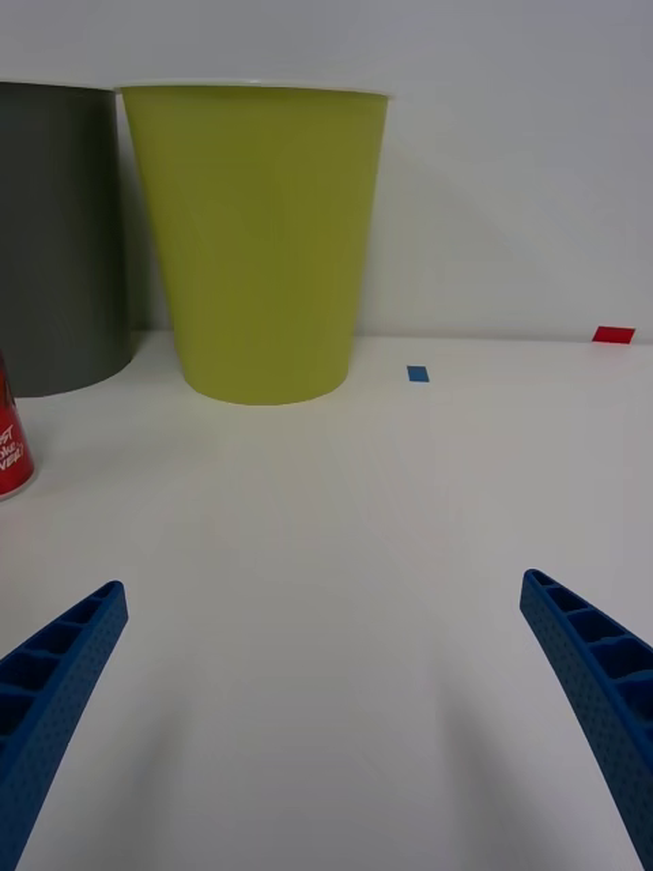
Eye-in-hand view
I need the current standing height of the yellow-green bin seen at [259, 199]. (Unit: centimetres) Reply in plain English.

It stands 22.3 cm high.

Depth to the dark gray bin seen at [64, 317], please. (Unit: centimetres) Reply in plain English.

Close to 43.2 cm.

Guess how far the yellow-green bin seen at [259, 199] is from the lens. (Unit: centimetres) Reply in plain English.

35.8 cm.

